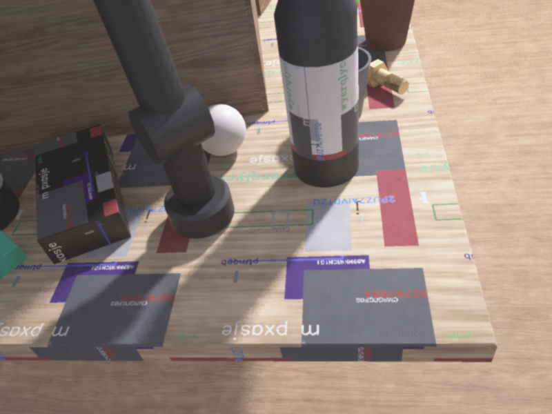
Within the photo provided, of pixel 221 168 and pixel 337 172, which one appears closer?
pixel 337 172

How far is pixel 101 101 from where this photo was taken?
63.4 cm

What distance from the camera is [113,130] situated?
66.7 cm

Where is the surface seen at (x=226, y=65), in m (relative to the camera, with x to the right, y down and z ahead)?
(-0.062, -0.177, 0.613)

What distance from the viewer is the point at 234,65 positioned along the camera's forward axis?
613 mm

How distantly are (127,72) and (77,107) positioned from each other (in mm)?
267

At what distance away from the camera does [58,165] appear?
1.890 ft

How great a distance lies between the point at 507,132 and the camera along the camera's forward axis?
1.817 m

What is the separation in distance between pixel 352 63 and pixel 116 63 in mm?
306

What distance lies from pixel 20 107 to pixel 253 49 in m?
0.311

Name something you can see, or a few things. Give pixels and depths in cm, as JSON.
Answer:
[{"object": "bolt", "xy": [386, 78], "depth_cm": 64.9}, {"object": "ball", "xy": [225, 131], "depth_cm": 56.9}, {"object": "box", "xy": [78, 195], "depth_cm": 53.2}]

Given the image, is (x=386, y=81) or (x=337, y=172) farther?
(x=386, y=81)

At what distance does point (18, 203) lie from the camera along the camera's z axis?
595mm

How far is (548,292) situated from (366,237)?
1.085 meters

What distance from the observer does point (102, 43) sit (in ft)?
1.905

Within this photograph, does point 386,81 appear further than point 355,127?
Yes

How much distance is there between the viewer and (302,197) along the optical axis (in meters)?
0.542

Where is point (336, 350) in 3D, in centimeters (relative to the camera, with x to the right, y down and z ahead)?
(5.2, 12.3, 41.7)
